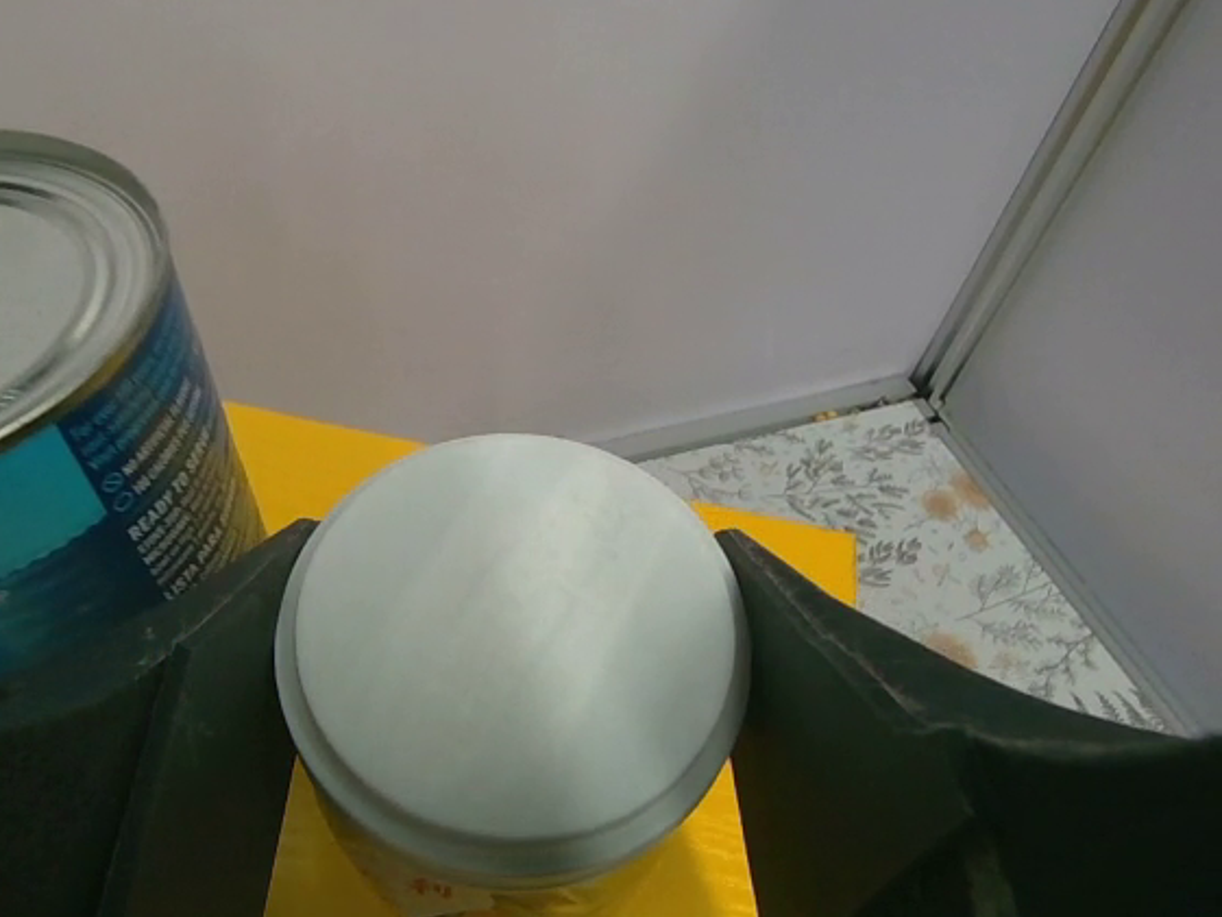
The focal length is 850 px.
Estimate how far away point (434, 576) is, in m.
0.11
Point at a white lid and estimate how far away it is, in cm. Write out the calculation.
Pixel: (512, 643)
Edges: (275, 658), (746, 658)
Apparent span = 746 - 275 = 471 px
Real span ≈ 6.1 cm
Distance from the camera = focal length · real span / apparent span = 850 · 6.1 / 471 = 11.0 cm
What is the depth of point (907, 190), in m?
0.60
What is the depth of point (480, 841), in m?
0.09
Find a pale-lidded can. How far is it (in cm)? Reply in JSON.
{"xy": [38, 484], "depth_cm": 11.9}
